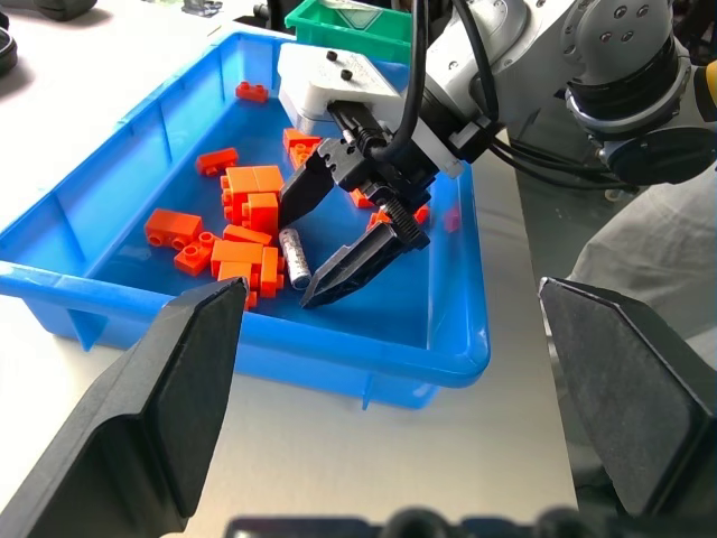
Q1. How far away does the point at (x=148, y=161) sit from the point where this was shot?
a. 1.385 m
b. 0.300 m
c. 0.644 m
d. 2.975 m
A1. b

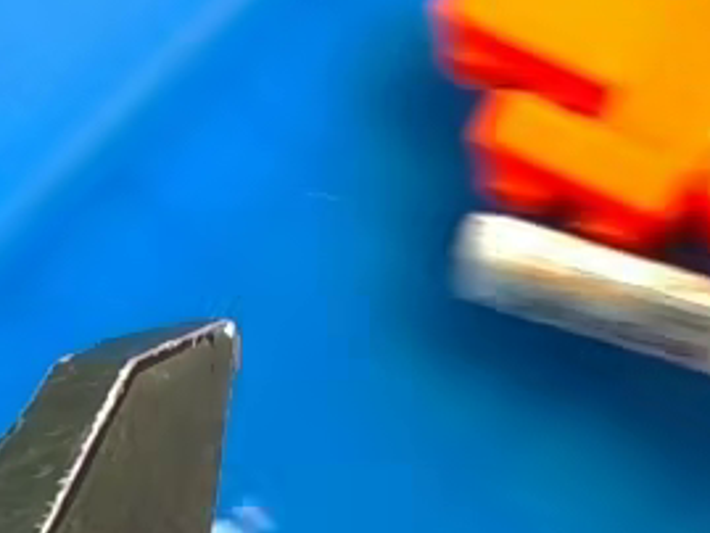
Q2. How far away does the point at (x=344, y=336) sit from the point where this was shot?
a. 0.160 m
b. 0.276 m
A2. a

